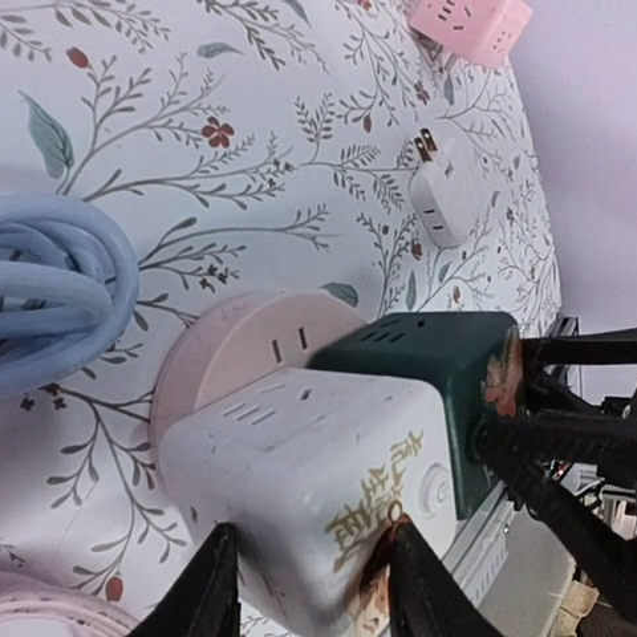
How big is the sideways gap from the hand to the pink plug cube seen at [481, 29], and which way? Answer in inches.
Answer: 4.3 inches right, roughly.
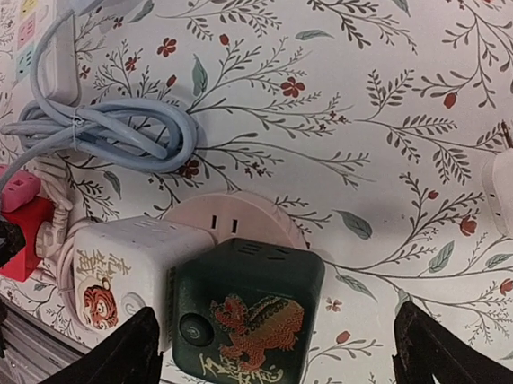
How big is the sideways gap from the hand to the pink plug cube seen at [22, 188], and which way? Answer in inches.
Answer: 8.2 inches left, roughly.
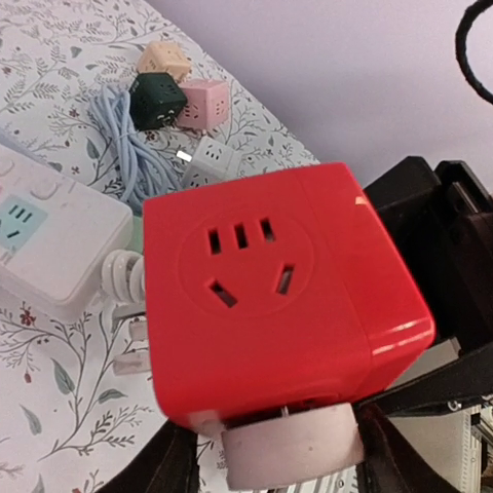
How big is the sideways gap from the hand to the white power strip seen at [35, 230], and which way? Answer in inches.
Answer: 5.4 inches left, roughly.
